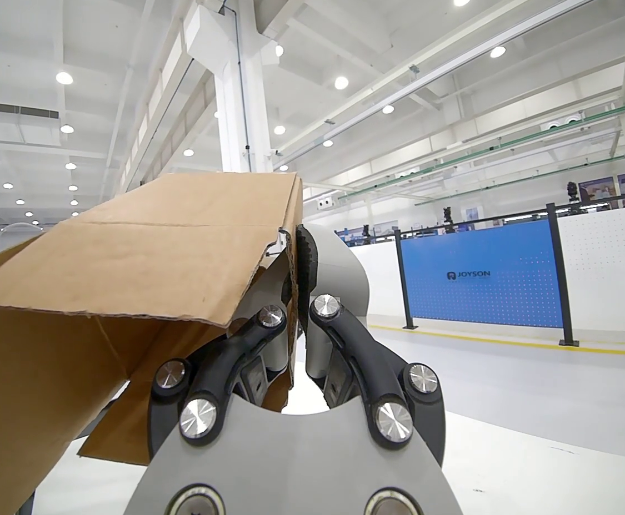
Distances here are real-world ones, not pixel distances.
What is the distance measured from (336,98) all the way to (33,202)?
6.418 metres

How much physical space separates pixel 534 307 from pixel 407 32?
3.415m

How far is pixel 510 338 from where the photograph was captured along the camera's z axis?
2.498 metres

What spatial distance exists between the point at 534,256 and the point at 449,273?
771 mm

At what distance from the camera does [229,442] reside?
5.7cm

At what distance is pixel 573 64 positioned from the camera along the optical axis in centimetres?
313.0

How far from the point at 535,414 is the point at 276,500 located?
203.1 cm

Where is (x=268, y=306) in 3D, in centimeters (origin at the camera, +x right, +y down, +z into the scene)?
(-1.6, 1.6, 8.8)

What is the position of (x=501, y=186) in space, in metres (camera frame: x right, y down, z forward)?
(3.151, -1.182, 4.401)

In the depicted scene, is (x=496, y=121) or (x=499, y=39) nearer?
(x=499, y=39)

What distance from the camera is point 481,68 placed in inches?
142.97

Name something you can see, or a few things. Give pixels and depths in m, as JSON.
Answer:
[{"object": "carton", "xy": [150, 253], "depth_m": 0.080}]

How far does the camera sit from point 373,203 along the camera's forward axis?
17.841 feet

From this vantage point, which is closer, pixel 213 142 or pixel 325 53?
pixel 325 53

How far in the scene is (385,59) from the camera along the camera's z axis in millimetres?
3433

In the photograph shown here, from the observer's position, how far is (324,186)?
5.315m

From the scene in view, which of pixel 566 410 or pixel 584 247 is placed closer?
pixel 566 410

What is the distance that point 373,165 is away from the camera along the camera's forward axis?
5.370 meters
